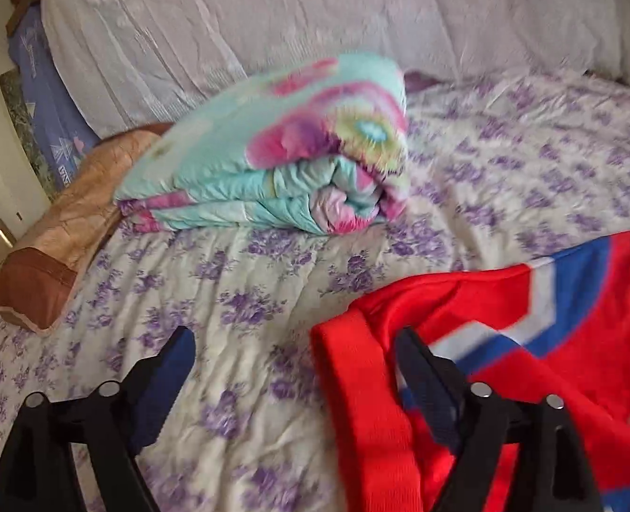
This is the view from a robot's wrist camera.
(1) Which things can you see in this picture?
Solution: Folded blanket, pillow, bed with a flowered cover, red garment, padded white backing, gripper jaws
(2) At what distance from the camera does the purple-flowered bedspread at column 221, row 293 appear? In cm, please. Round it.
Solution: about 28 cm
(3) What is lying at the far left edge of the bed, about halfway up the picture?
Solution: It is a brown and tan pillow.
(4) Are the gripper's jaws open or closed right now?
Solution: The gripper is open, with its two jaws spread well apart.
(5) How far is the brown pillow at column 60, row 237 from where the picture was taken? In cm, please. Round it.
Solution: about 35 cm
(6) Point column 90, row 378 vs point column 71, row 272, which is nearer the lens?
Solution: point column 90, row 378
